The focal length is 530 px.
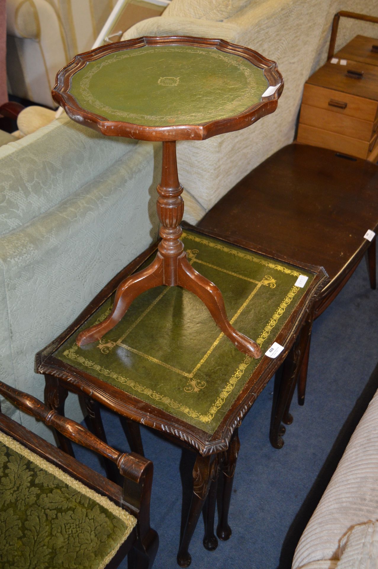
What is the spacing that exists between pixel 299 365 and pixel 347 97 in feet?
4.31

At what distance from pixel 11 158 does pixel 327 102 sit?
157cm

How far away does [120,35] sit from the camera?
2.34m

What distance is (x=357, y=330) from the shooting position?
209 centimetres

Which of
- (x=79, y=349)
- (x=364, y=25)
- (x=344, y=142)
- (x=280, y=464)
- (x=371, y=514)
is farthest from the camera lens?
(x=364, y=25)

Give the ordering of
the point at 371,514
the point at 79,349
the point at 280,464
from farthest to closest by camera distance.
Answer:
the point at 280,464
the point at 79,349
the point at 371,514

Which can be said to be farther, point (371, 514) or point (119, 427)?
point (119, 427)

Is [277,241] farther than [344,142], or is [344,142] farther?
[344,142]

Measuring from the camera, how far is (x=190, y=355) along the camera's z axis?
123cm

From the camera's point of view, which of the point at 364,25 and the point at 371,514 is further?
the point at 364,25

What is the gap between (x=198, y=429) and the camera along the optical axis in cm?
107

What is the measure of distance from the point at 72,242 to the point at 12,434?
0.45 metres

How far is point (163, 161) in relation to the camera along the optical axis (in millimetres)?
1103

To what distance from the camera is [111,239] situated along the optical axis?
1413 millimetres

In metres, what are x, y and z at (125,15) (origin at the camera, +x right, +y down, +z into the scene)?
(-0.28, -1.20, 2.35)

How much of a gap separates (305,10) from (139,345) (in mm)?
1490

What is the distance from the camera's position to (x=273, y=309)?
1339 mm

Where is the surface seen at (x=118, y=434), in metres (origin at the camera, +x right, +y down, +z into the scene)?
(-0.23, 0.49, 1.74)

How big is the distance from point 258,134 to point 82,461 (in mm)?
1334

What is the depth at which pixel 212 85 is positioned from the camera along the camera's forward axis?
105 cm

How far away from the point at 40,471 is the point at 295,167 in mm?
1458

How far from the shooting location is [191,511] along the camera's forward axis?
3.94ft

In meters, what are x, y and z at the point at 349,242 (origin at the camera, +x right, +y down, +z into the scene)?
(0.52, -0.13, 1.71)
